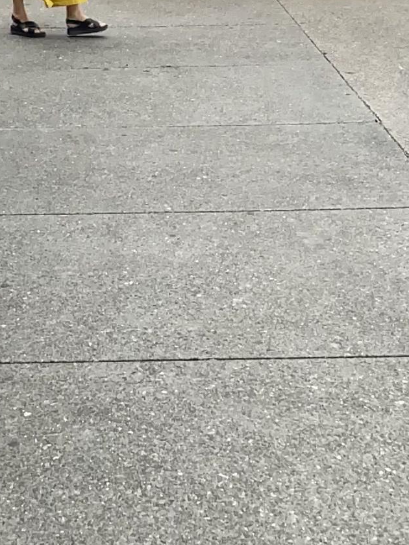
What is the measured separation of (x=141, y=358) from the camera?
2.84 meters

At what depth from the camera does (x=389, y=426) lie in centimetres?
255

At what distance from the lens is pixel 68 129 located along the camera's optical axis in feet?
15.6

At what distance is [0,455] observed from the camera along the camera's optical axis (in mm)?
2395

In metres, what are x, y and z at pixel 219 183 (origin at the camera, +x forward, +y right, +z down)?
(4.14, 0.06, -0.35)

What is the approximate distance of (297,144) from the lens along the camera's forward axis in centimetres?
461

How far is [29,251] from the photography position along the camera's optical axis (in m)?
3.49

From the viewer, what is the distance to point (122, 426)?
252 cm

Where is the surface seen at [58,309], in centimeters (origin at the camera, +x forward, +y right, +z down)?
(310, -44, 11)

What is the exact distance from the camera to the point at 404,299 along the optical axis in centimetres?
320

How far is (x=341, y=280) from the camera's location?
10.9 feet
